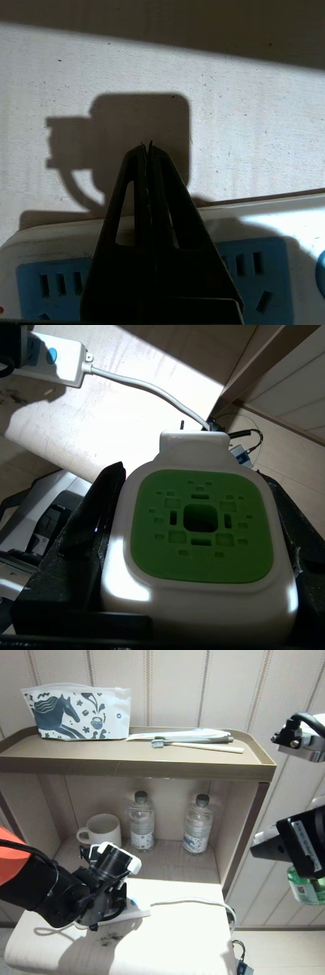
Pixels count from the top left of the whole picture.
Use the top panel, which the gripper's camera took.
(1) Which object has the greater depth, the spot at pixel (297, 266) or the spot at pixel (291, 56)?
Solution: the spot at pixel (291, 56)
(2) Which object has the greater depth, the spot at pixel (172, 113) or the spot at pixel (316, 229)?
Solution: the spot at pixel (172, 113)
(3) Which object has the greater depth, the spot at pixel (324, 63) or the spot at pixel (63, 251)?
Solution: the spot at pixel (324, 63)
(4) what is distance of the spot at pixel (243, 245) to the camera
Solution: 11.8 cm
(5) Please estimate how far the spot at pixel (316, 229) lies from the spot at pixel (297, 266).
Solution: 1.6 cm
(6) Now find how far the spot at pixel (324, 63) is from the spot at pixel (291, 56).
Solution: 1.6 cm
